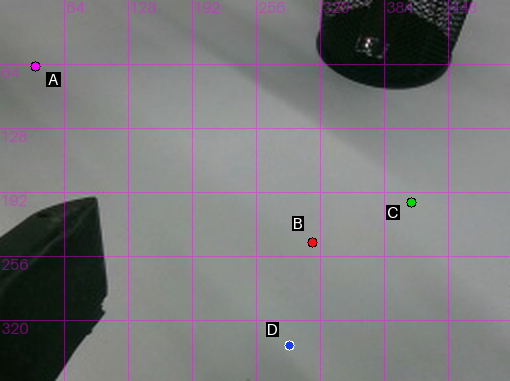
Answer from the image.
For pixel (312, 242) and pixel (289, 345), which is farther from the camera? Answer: Pixel (312, 242).
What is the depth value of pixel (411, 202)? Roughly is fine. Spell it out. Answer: One hundred ninety-two millimetres.
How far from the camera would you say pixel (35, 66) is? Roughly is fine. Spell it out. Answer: Two hundred sixty-two millimetres.
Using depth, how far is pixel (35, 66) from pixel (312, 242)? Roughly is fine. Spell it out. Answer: Two hundred millimetres.
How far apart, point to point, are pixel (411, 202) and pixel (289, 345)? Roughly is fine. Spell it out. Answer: Eighty-six millimetres.
